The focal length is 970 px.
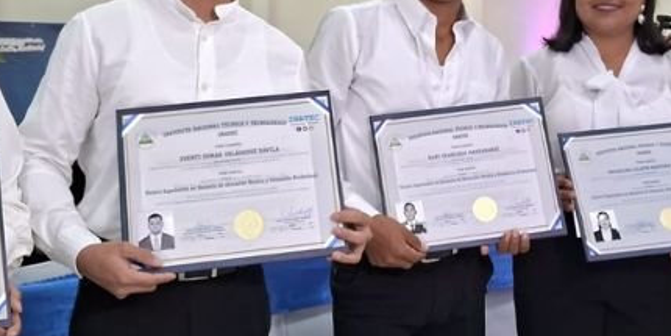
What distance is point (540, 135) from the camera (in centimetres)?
217

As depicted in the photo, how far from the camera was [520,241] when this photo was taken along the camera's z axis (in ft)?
6.85

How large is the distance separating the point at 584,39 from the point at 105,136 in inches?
50.8

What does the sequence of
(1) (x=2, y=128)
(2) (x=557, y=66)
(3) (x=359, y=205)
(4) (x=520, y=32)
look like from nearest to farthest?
(1) (x=2, y=128) → (3) (x=359, y=205) → (2) (x=557, y=66) → (4) (x=520, y=32)

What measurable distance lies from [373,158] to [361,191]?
88 mm

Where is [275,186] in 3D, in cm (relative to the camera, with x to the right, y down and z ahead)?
(-11, 3, 178)

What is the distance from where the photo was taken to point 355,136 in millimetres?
2180

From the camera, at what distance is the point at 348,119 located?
7.20 ft

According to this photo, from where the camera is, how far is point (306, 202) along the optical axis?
1.79m

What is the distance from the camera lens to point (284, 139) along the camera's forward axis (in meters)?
1.80

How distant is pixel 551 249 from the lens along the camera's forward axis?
234cm

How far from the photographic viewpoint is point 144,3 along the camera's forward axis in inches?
73.7

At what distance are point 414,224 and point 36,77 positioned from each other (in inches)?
253

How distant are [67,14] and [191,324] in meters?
7.87

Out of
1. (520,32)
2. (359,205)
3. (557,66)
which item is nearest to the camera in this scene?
(359,205)

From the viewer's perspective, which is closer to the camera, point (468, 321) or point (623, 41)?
point (468, 321)

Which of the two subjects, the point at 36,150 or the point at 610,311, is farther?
the point at 610,311

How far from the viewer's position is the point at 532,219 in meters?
2.12

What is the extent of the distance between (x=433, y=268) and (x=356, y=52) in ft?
1.66

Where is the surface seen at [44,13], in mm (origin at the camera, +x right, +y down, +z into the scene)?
(-2704, -1432, 8844)

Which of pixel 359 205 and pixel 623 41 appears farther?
pixel 623 41

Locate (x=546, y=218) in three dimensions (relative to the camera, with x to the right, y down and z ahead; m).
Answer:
(0.46, 0.11, 2.13)

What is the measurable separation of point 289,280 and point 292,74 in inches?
36.5
